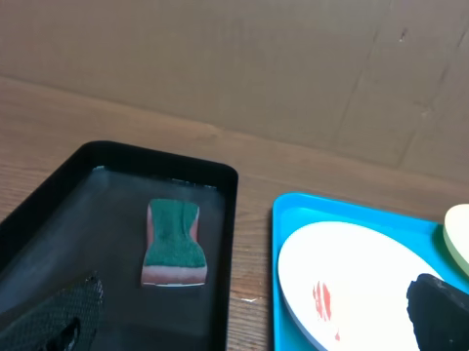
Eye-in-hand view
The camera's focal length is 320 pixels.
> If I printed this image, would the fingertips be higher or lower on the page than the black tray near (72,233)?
Lower.
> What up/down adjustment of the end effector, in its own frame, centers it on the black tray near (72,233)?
10.8 cm down.
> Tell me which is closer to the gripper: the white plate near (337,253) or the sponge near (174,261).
The sponge.
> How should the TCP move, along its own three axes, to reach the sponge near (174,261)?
7.2 cm left, 11.4 cm down, 14.2 cm forward.
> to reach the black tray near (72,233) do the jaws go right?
No.
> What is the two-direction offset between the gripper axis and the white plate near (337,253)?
9.0 cm right, 16.6 cm down.
